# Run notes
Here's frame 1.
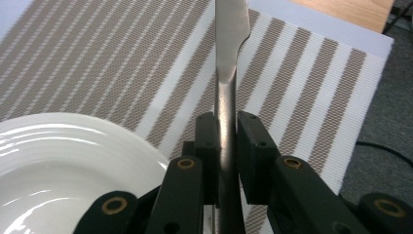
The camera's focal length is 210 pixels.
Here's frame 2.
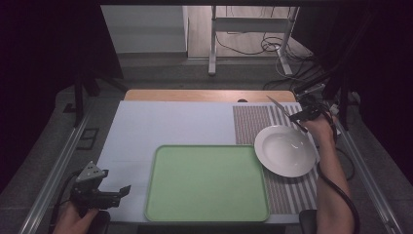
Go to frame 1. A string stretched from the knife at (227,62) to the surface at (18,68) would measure 18.8 centimetres.
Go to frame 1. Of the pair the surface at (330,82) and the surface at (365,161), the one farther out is the surface at (365,161).
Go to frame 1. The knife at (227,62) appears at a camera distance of 10.8 centimetres.
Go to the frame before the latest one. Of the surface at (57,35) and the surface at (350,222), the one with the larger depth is the surface at (57,35).
